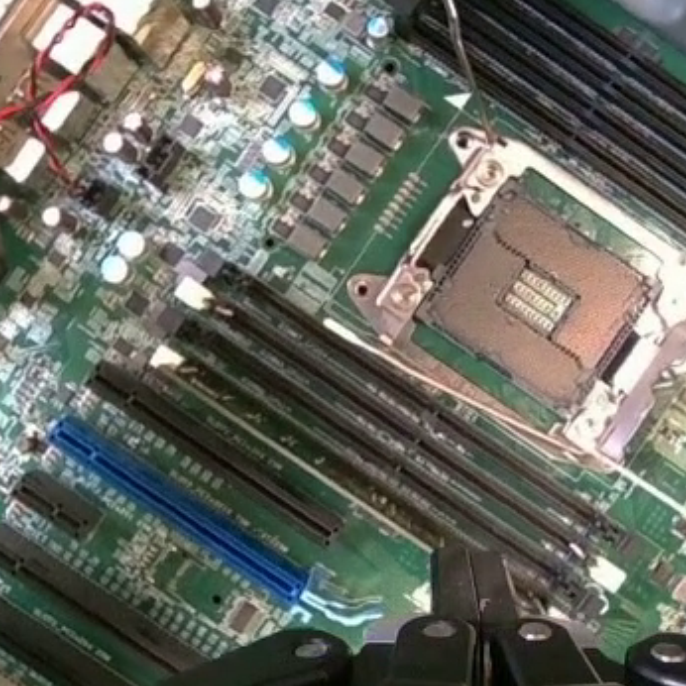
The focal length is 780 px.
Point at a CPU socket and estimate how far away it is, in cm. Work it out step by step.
Location: (530, 296)
Edges: (422, 227), (654, 382)
Size in pixels = √((654 − 422)² + (382 − 227)²) = 279 px
Real size ≈ 8.7 cm
Distance from the camera = focal length × real size ÷ size in pixels = 780 × 8.7 ÷ 279 = 24.3 cm
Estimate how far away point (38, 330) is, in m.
0.244
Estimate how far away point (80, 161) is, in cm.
24.3
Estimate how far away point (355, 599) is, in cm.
24.7
